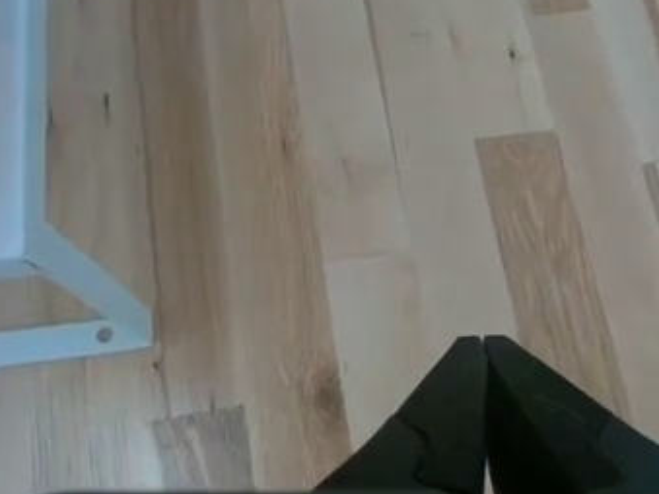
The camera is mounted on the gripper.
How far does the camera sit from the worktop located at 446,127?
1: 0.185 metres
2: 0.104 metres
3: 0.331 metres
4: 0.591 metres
3

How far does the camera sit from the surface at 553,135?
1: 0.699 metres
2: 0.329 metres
2

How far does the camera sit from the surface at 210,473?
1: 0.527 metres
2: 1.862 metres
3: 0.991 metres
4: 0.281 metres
4

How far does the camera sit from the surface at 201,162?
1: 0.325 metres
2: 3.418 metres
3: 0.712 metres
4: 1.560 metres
1

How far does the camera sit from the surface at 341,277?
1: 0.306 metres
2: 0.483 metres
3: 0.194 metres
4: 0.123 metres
1

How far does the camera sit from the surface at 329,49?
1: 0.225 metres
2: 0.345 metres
2

